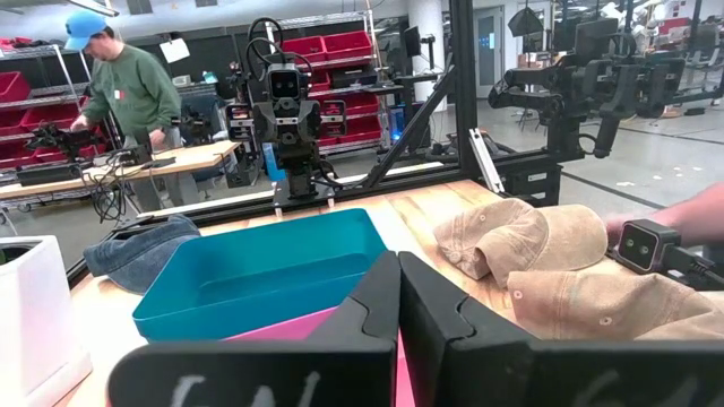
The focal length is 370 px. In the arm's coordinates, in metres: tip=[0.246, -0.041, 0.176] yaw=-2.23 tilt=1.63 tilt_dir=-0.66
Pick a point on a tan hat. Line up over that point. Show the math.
Tan hat: pixel (503, 237)
Where the gripper would land: below the image
Offset right in the image ≈ 0.128 m
Offset up in the image ≈ 0.276 m
Image right, in the arm's axes = (cos(yaw), sin(yaw)) = (cos(-2.23), sin(-2.23)) = (-0.612, -0.790)
Image up, in the arm's axes = (-sin(yaw), cos(yaw)) = (0.790, -0.612)
Move = offset right * image right + offset up * image up = 0.128 * (-0.612, -0.790) + 0.276 * (0.790, -0.612) = (0.140, -0.270) m
Goal = tip + move = (0.246, -0.041) + (0.140, -0.270) = (0.386, -0.311) m
Length of the move = sqrt(0.140^2 + (-0.270)^2) = 0.304 m
Already lined up (within 0.02 m)? 0.304 >= 0.02, so no
